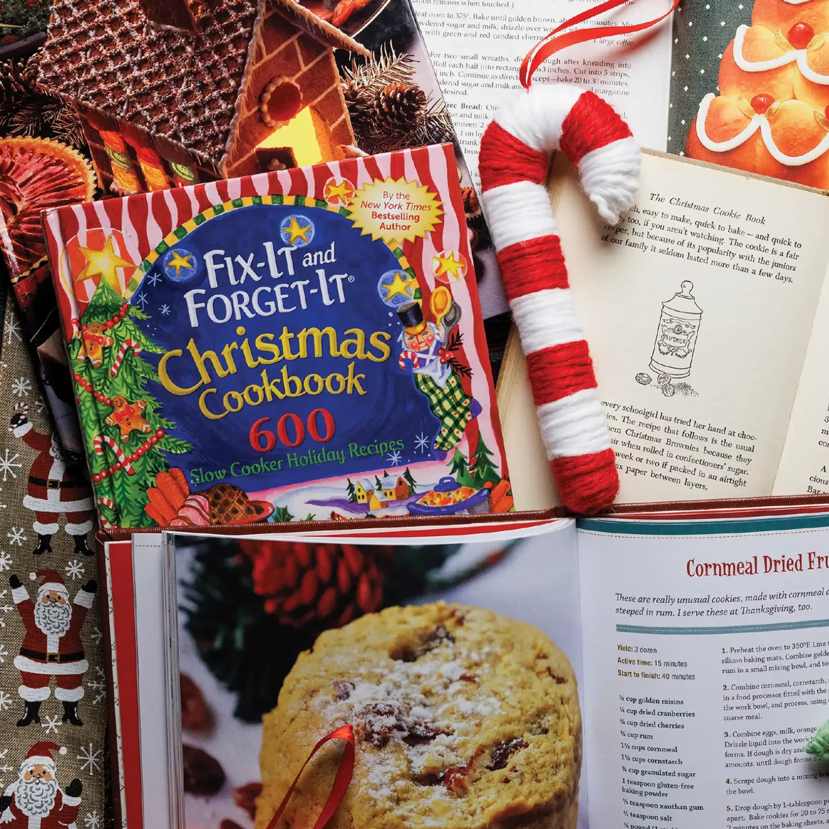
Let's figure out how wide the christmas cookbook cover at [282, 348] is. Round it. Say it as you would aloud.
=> Twenty-two centimetres.
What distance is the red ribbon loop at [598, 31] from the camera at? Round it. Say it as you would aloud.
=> Seventy-eight centimetres.
